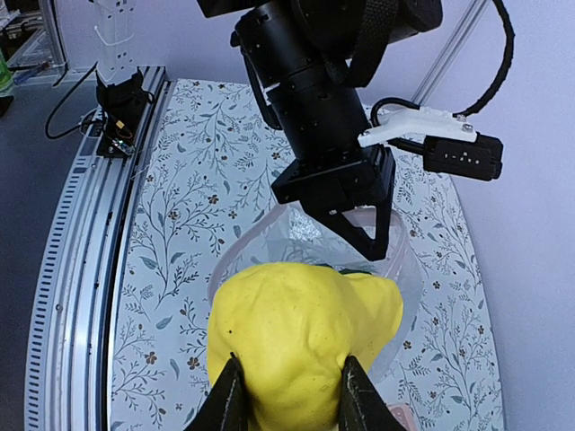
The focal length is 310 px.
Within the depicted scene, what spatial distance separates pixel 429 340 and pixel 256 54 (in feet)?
1.73

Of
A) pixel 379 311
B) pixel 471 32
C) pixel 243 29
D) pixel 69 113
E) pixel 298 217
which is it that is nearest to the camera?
pixel 379 311

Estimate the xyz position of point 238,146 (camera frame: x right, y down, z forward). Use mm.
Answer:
(-102, -135, 607)

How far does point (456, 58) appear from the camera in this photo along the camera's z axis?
665mm

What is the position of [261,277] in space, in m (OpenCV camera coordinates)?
(-0.009, 0.021, 0.100)

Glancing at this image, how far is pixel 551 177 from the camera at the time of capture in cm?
42.7

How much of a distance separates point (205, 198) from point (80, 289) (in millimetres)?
268

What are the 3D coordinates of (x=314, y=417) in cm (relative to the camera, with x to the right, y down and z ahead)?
(0.8, 6.3, 8.0)

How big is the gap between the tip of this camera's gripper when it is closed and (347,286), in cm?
3.5

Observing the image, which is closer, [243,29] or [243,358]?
[243,358]

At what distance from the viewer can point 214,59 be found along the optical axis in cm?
70.7

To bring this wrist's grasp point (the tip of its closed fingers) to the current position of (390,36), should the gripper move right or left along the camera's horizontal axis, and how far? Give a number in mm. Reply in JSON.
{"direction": "right", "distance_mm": 46}

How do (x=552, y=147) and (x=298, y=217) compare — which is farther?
(x=552, y=147)

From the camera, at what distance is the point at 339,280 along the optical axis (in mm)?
104

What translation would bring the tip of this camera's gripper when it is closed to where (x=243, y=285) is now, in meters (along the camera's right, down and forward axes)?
(-0.016, -0.028, 0.007)

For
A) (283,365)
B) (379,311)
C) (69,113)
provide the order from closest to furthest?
(283,365) → (379,311) → (69,113)

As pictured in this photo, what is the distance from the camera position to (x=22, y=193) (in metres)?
0.44

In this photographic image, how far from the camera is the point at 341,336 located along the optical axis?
8.8 centimetres

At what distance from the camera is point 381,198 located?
0.17 meters

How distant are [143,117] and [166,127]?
6.7cm

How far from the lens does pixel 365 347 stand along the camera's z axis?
10.2 cm

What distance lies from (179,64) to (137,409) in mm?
768

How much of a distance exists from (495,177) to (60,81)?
0.91 m

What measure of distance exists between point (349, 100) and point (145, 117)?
0.57 m

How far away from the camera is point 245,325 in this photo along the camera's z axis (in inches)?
3.51

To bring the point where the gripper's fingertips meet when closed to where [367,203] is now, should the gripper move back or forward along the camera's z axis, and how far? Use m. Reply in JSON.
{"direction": "forward", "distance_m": 0.084}
